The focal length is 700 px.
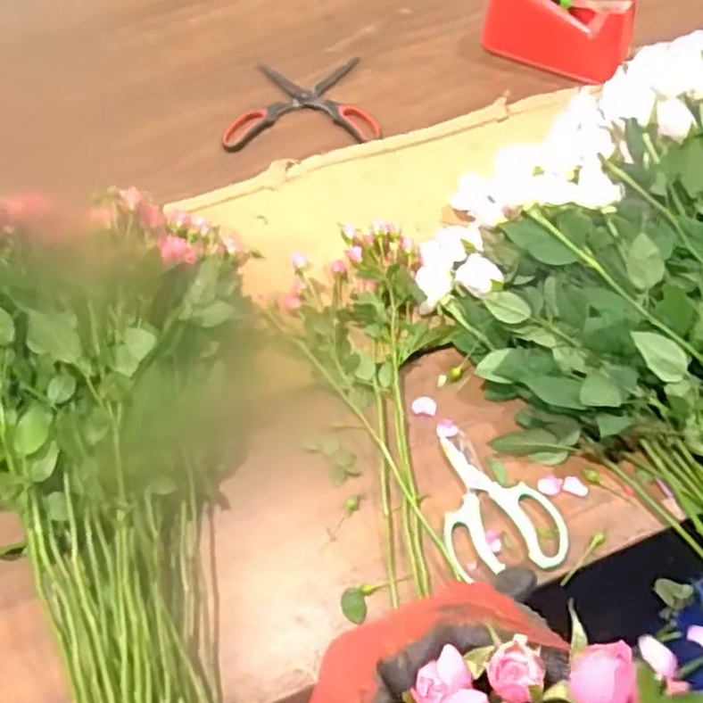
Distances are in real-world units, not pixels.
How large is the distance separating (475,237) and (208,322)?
30.8 cm

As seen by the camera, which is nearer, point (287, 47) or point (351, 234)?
point (351, 234)

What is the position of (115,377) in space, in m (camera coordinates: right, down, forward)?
(-0.214, 0.024, 0.636)

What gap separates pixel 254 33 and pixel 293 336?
62.0cm

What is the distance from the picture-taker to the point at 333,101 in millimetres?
992

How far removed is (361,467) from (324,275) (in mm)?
248

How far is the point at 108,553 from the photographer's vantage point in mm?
599

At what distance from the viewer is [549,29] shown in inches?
38.74

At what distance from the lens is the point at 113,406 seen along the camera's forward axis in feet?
2.066

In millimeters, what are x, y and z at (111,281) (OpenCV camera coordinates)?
(-226, -66, 663)

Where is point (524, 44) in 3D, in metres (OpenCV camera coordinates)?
(0.249, -0.443, 1.010)

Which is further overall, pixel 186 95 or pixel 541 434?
pixel 186 95

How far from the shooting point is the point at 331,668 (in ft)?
0.781

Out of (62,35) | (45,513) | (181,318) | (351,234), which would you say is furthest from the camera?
(62,35)

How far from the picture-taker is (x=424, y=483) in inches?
27.17

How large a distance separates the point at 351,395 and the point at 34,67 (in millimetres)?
880

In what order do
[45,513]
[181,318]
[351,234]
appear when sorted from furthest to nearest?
[351,234], [181,318], [45,513]

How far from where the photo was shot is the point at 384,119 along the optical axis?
97.3 cm

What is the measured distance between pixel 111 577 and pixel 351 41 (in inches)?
34.41

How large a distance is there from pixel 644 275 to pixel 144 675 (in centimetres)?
57.3

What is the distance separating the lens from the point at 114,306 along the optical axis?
2.153 ft

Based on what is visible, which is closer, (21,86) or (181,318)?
(181,318)

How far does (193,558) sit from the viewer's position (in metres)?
0.648
